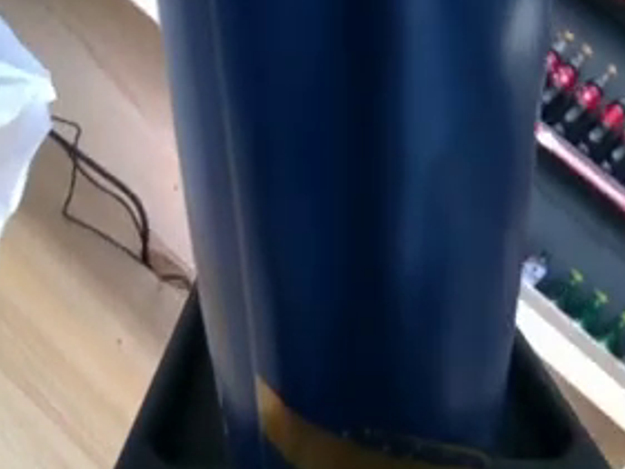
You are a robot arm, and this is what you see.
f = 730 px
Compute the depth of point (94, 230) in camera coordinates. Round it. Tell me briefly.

The scene depth at point (94, 230) is 0.55 meters.

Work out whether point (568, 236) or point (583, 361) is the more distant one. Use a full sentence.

Between point (568, 236) and point (583, 361), the greater distance from the camera belongs to point (568, 236).

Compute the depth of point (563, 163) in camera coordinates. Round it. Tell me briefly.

Measured from the camera, point (563, 163) is 2.07 meters away.

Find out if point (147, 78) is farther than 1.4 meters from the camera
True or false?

false

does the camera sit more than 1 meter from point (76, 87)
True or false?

false

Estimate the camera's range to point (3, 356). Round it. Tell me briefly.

The distance between the lens and point (3, 356) is 0.36 meters.

